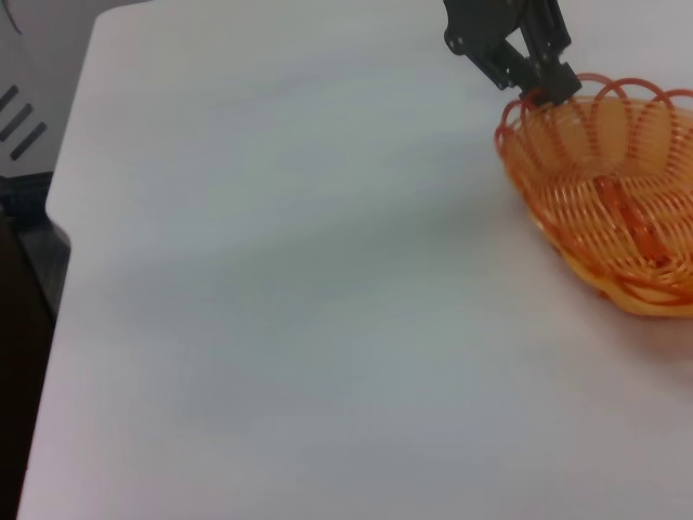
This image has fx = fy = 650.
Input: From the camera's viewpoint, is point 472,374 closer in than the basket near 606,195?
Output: Yes
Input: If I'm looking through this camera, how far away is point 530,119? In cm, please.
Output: About 40.4 centimetres from the camera.
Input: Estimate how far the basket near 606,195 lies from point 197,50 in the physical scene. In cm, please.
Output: It's about 42.1 centimetres.
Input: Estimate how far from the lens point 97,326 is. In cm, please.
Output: Maybe 35.7 centimetres.
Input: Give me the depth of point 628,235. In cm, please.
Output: 35.4 centimetres.
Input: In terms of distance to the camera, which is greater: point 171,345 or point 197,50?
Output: Point 197,50 lies farther out.
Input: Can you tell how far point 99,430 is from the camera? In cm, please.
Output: I'd say 30.5 centimetres.
